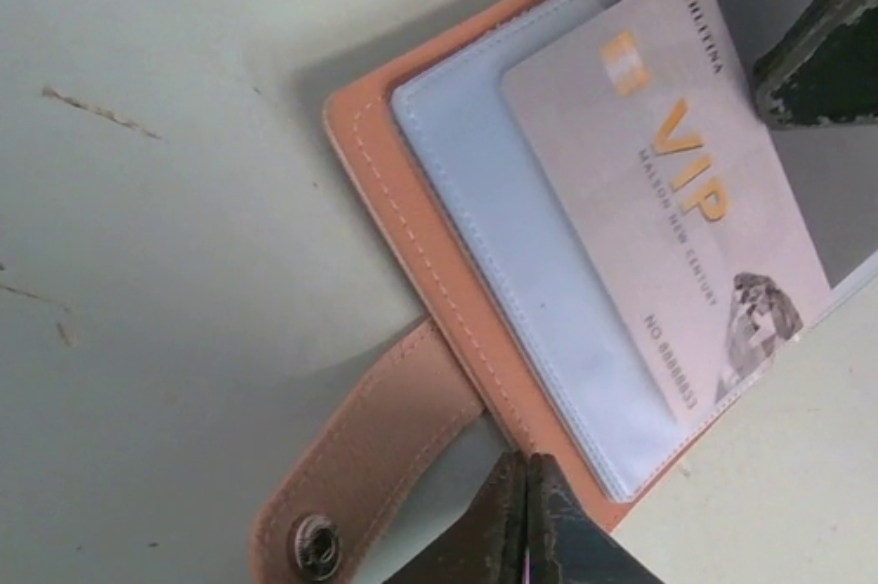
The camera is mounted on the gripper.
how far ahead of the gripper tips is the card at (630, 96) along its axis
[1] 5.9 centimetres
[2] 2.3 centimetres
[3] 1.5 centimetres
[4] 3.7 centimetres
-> [1]
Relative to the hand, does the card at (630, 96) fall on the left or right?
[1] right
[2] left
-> [1]
